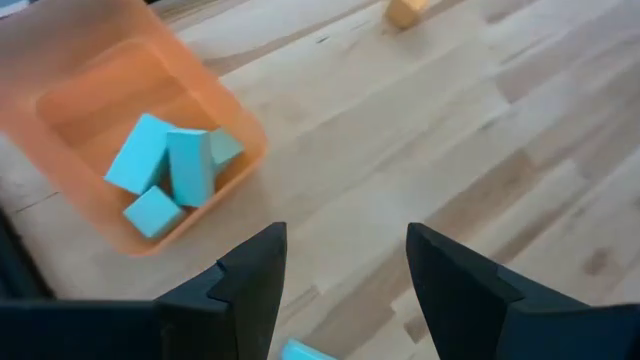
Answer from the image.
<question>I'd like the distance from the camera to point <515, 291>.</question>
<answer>6.4 cm, roughly.</answer>
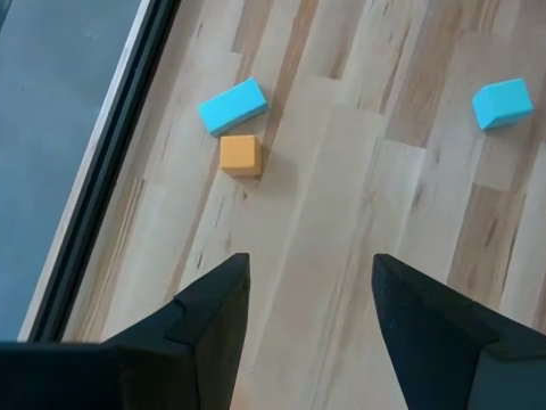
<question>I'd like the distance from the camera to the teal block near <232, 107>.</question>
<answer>34.4 cm, roughly.</answer>
